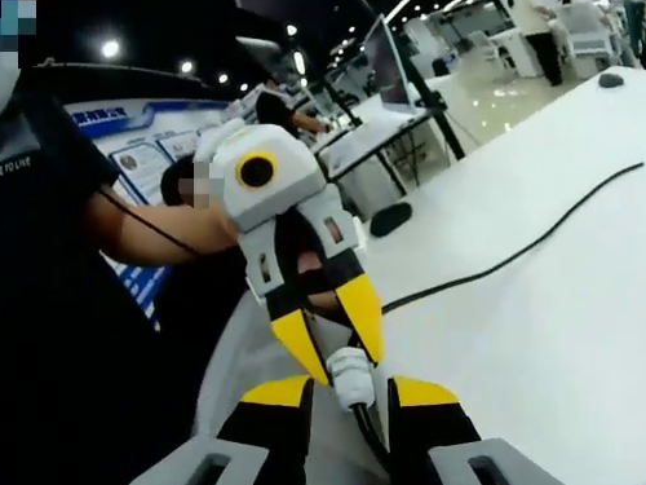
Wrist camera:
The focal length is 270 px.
Prompt: Is the distance from the camera to the gland located at column 349, row 380 greater than the distance to the spot at pixel column 434, row 361?
Response: No

Prompt: Is the distance from the camera to the spot at pixel column 172, row 117 greater than the distance to the spot at pixel column 541, row 389?
Response: Yes

Prompt: Is the distance from the camera to the spot at pixel column 432, row 199 greater than the distance to the spot at pixel column 122, row 175?
Response: No

Prompt: Is the distance from the camera to the spot at pixel column 429, row 53 greater than the distance to the spot at pixel column 446, row 320?
Response: Yes

Prompt: Determine the distance from the gland located at column 349, row 380 to the spot at pixel column 446, row 320.
Response: 23.3 cm

